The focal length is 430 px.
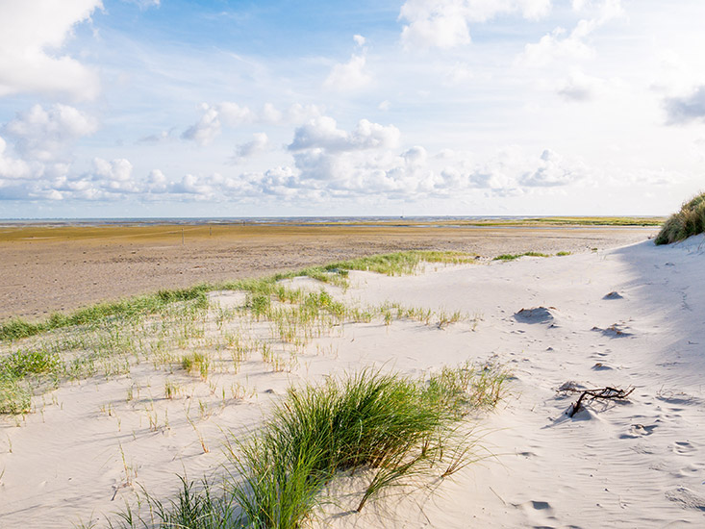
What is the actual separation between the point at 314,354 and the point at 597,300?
716 cm

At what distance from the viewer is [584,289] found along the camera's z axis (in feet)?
36.8

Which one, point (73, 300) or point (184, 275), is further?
point (184, 275)

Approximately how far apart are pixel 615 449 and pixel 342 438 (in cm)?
225

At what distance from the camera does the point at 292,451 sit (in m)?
2.87

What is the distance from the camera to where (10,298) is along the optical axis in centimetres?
1508

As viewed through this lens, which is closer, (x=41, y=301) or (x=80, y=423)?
(x=80, y=423)

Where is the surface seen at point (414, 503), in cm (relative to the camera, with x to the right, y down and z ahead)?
(41, 160, 286)

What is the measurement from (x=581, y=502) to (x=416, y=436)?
1.15 m

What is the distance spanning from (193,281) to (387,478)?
16.7 meters

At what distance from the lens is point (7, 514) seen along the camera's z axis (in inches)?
118

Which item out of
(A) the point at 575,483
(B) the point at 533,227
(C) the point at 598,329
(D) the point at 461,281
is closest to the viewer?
(A) the point at 575,483

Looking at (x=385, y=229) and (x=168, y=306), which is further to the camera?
(x=385, y=229)

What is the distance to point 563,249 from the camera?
96.9 ft

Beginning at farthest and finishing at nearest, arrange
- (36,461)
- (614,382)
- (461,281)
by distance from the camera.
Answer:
(461,281) → (614,382) → (36,461)

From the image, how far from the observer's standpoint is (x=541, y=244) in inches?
1337

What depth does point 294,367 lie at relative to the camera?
229 inches

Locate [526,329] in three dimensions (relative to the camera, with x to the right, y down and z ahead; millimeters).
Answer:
(3278, 1223, 7960)

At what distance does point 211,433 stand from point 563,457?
303 centimetres

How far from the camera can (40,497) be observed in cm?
316

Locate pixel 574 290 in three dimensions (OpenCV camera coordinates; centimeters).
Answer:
(586, 70, 1112)

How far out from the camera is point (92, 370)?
221 inches

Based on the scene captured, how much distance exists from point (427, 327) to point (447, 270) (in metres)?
9.27
